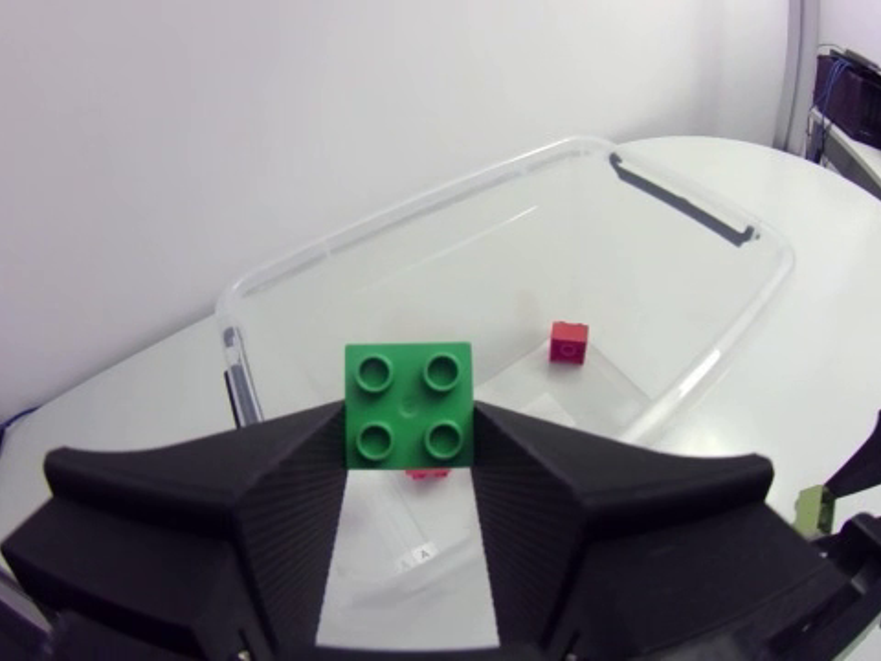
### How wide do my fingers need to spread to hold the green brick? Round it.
3 centimeters

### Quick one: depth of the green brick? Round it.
10 centimeters

